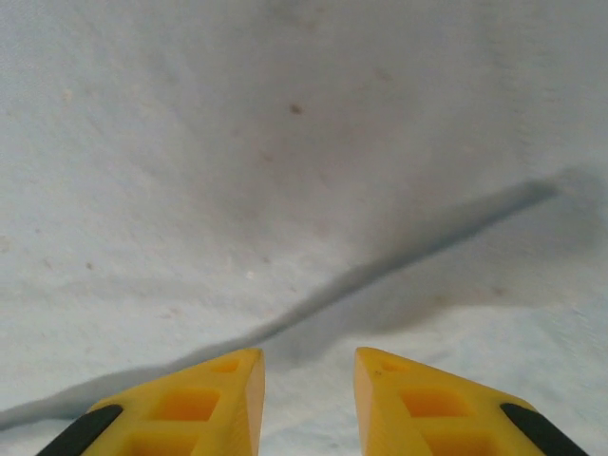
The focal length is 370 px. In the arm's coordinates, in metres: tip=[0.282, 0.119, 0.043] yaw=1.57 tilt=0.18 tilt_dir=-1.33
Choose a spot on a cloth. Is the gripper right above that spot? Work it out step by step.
Cloth: pixel (285, 142)
Going straight down, the gripper lands at: (325, 291)
Offset right in the image ~ -0.012 m
Offset up in the image ~ 0.048 m
Image right, in the arm's axes = (cos(yaw), sin(yaw)) = (cos(1.57), sin(1.57)) = (0.001, 1.000)
Image up, in the arm's axes = (-sin(yaw), cos(yaw)) = (-1.000, 0.001)
Move = offset right * image right + offset up * image up = -0.012 * (0.001, 1.000) + 0.048 * (-1.000, 0.001) = (-0.048, -0.012) m
New position = tip + move = (0.282, 0.119) + (-0.048, -0.012) = (0.234, 0.107) m
Distance to move = sqrt((-0.048)**2 + (-0.012)**2) = 0.049 m
Lined up (within 0.02 m)? 0.049 >= 0.02, so no
